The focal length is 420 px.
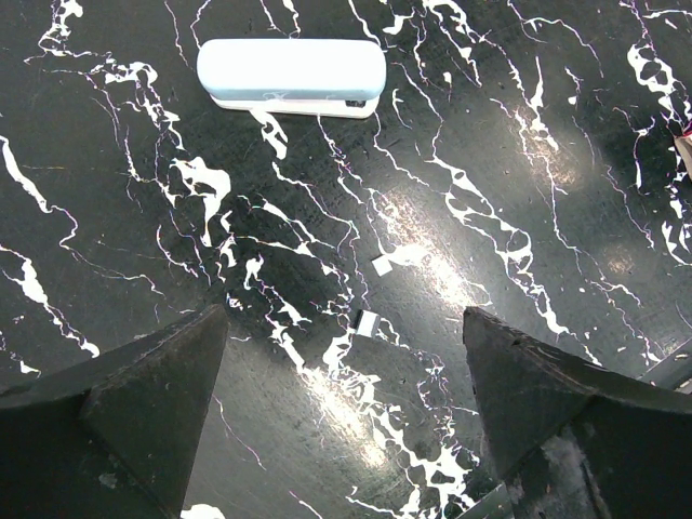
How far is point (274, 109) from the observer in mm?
269

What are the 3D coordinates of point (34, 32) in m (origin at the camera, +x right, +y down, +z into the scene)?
(-0.191, -0.141, 0.255)

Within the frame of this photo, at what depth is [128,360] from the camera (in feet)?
0.301

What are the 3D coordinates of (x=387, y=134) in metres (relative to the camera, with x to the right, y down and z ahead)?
(0.027, -0.085, 0.279)

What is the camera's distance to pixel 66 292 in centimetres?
26.4

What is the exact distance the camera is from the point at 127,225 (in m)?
0.266

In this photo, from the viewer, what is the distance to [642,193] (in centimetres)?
30.0

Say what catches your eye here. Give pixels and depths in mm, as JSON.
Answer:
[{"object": "bench", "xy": [541, 162], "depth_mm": 291}]

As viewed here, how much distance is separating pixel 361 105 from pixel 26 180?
21.4 cm

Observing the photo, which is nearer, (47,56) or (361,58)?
(361,58)

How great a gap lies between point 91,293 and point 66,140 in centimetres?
9.7

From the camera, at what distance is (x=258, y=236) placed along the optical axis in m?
0.274

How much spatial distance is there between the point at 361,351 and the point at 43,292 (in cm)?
20.6

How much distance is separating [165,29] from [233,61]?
2.85 inches

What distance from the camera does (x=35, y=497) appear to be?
0.063m

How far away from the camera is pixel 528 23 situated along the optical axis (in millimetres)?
285

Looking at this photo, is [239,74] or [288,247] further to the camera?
[288,247]

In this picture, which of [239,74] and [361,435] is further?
[361,435]
